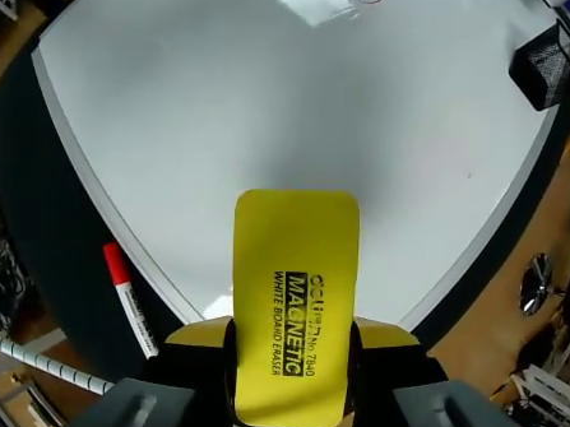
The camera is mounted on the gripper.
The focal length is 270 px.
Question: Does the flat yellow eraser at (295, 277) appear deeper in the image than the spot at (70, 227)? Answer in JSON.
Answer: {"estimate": false}

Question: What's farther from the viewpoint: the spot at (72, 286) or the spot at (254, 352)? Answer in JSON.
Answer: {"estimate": "spot at (72, 286)"}

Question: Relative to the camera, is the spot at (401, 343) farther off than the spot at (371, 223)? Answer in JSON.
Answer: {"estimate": false}

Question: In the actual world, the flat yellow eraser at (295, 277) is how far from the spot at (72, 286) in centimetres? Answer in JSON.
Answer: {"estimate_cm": 26}

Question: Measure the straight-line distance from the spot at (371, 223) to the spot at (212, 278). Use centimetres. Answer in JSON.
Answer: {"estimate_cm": 14}

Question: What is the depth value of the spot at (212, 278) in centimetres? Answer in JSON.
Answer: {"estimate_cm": 21}

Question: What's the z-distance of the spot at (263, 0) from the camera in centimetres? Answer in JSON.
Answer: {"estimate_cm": 21}

